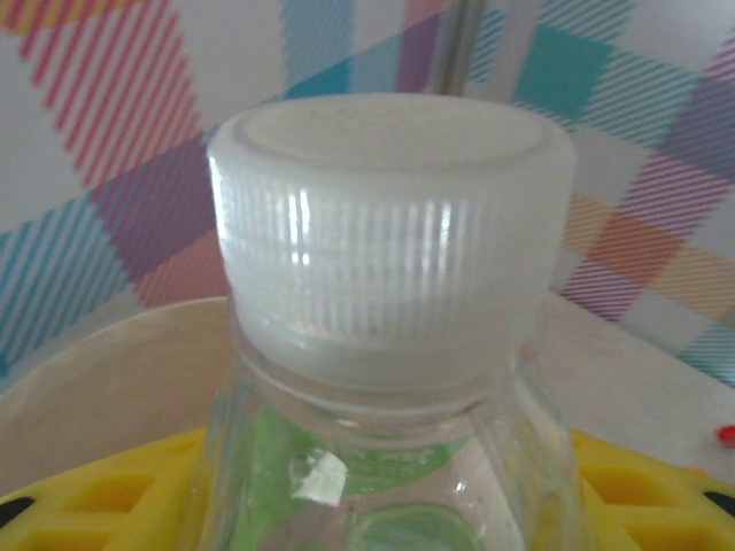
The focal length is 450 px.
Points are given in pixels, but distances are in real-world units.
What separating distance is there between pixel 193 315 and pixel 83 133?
117 mm

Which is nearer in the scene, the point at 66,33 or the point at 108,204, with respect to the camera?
the point at 66,33

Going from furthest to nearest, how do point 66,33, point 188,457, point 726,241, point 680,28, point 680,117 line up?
point 726,241 > point 680,117 > point 680,28 > point 66,33 > point 188,457

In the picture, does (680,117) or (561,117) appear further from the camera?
(561,117)

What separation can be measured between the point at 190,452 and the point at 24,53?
0.732ft

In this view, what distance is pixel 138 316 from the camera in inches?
10.09

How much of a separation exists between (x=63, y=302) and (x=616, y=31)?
0.557 m

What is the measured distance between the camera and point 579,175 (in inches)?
22.46

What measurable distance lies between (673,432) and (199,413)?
562 millimetres

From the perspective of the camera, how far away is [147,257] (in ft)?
1.083

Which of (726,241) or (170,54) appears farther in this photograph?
(726,241)

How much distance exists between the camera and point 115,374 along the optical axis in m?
0.269

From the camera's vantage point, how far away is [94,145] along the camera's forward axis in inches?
9.94

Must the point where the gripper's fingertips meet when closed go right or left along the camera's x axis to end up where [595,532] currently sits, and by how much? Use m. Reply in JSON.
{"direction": "right", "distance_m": 0.030}

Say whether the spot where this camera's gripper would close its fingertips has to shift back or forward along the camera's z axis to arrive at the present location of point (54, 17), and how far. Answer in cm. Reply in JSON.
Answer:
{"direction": "forward", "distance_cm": 11.5}

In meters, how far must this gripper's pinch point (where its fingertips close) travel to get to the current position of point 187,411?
0.274

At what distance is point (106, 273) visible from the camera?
12.04 inches

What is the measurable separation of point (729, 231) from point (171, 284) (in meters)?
0.591

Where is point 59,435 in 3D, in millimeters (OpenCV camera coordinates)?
(-172, 90, 254)

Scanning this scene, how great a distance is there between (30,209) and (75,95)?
66 millimetres

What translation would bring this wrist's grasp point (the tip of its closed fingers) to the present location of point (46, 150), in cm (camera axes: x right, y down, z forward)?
(-16.5, -10.1, 14.0)

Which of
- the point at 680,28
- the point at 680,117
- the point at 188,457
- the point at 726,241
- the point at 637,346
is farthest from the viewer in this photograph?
the point at 637,346

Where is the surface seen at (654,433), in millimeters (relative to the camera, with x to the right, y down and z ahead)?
(363, 193, 552)

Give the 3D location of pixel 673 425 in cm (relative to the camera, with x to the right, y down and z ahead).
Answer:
(39.3, 18.7, 56.1)

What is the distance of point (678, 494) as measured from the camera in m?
0.064

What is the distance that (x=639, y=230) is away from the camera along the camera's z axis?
1.857 ft

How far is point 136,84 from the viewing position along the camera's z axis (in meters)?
0.254
